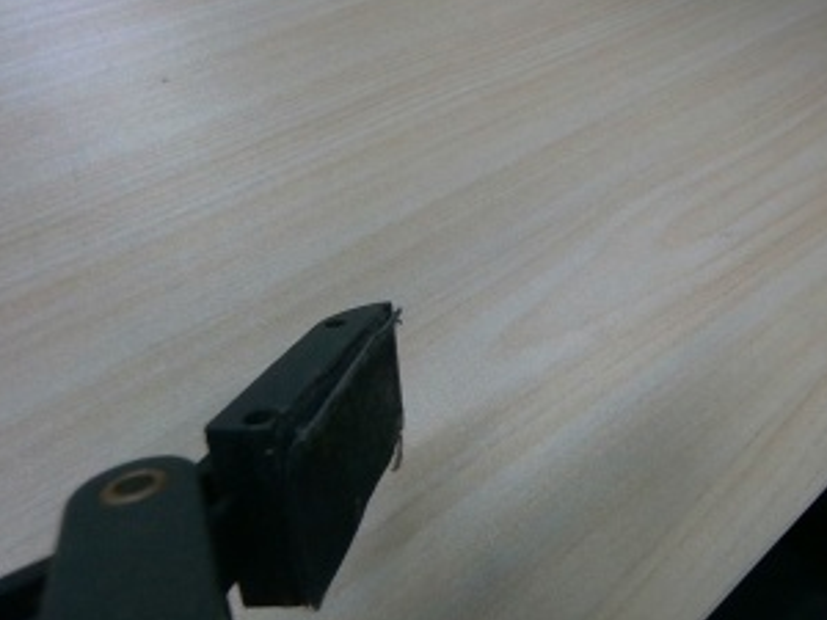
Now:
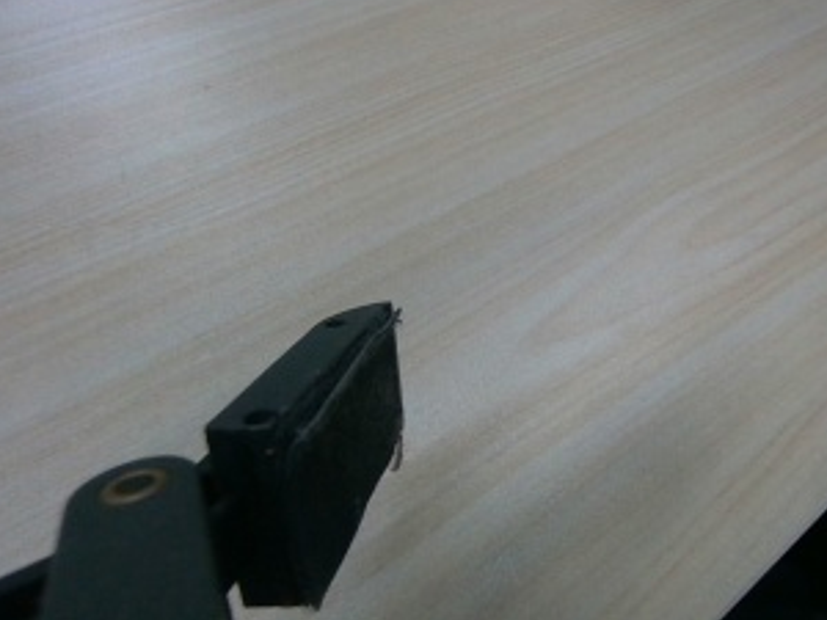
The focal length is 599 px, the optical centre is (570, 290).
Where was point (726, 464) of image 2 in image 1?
[702, 468]
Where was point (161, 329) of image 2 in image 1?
[115, 336]
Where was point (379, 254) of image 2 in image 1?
[345, 255]
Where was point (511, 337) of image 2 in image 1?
[482, 340]
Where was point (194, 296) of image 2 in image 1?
[150, 301]
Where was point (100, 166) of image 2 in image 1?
[50, 165]
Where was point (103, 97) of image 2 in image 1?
[53, 91]
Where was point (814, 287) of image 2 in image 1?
[792, 285]
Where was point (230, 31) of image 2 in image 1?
[190, 22]
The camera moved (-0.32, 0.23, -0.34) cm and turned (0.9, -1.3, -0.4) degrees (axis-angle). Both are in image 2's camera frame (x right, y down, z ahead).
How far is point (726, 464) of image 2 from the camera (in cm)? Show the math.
Same point in image 1: (702, 468)
Lens distortion: small
Corrected for the turn = (702, 468) rotated by (-0.9, 1.3, 0.4) degrees = (716, 480)
Parallax in y = 480 - 464 = 16 px
Pixels from centre = 480 - 290 = 190 px
Depth = (focal length * move down - pixels from centre * move ahead) / parallax = (599 * 0.23 - 190 * (-0.34)) / 16 = (137.77 - (-64.6)) / 16 = 202.37 / 16 = 12.6 cm
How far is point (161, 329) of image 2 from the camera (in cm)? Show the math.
Same point in image 1: (115, 336)
Lens distortion: small
Corrected for the turn = (115, 336) rotated by (-0.9, 1.3, 0.4) degrees = (135, 342)
Parallax in x = 135 - 161 = -26 px
Pixels from centre = 135 - 570 = -435 px
Depth = (focal length * move right - pixels from centre * move ahead) / parallax = (599 * (-0.32) - (-435) * (-0.34)) / (-26) = (-191.68 - 147.9) / (-26) = -339.58 / (-26) = 13.1 cm
